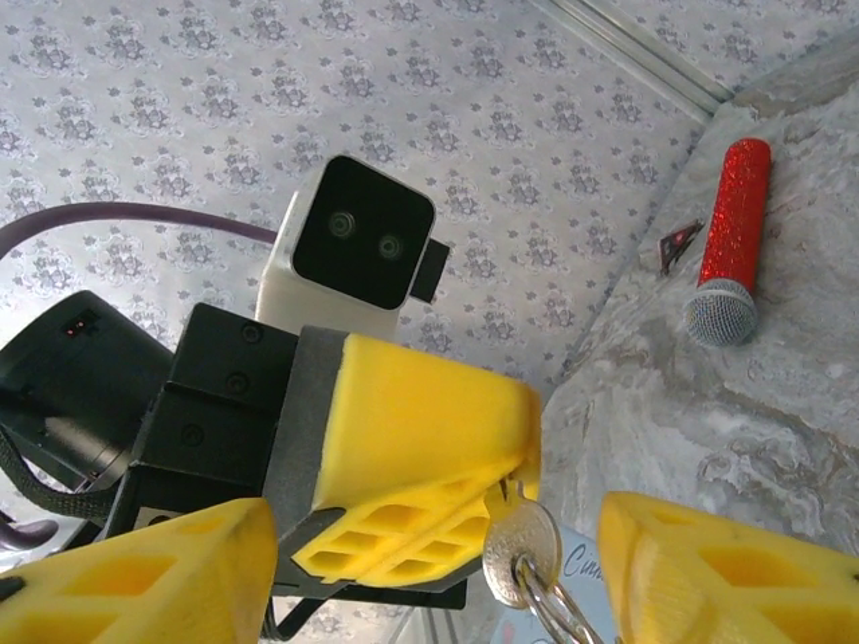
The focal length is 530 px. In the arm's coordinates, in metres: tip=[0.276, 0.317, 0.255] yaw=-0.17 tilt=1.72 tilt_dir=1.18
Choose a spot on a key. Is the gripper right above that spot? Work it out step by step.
Key: pixel (521, 544)
Going straight down, the gripper lands at: (437, 521)
Offset right in the image ≈ 0.009 m
Offset up in the image ≈ -0.011 m
Image right, in the arm's axes = (cos(yaw), sin(yaw)) = (cos(-0.17), sin(-0.17)) = (0.986, -0.169)
Image up, in the arm's axes = (-sin(yaw), cos(yaw)) = (0.169, 0.986)
Move = offset right × image right + offset up × image up = 0.009 × (0.986, -0.169) + (-0.011) × (0.169, 0.986) = (0.007, -0.012) m
New position = tip + move = (0.276, 0.317) + (0.007, -0.012) = (0.283, 0.305) m
Distance to move = √(0.007² + (-0.012)²) = 0.014 m
Lined up (within 0.02 m)? 0.014 < 0.02, so yes
